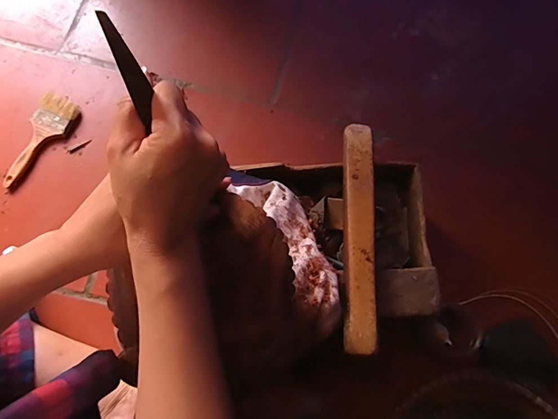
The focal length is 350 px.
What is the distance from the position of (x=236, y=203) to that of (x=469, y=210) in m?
0.651

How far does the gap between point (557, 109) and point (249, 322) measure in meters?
0.821

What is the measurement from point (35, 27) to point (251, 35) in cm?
42.1

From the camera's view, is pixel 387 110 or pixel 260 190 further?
pixel 387 110

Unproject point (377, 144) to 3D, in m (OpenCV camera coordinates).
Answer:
(0.184, -0.121, 0.660)

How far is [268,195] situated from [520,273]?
52.7cm

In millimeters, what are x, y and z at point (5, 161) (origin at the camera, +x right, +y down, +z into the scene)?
(-460, -80, 591)

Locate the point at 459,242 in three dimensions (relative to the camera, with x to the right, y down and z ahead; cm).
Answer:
(39.8, 7.3, 77.5)

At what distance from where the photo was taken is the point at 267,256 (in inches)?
13.12

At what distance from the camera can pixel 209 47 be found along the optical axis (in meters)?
0.679

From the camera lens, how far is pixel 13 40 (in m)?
0.669

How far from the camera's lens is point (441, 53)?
0.712 m

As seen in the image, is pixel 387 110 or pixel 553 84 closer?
pixel 387 110

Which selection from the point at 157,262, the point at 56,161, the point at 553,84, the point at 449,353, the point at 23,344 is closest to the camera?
the point at 157,262

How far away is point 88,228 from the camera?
260 mm

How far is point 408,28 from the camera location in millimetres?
713

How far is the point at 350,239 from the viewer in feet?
1.452

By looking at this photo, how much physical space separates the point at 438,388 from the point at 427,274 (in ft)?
0.619

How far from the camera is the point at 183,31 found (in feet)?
2.259

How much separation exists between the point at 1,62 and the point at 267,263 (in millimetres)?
676

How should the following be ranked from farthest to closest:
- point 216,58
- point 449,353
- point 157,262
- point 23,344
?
point 216,58 → point 449,353 → point 23,344 → point 157,262

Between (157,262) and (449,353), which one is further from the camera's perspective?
(449,353)

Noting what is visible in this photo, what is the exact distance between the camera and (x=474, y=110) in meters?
0.820
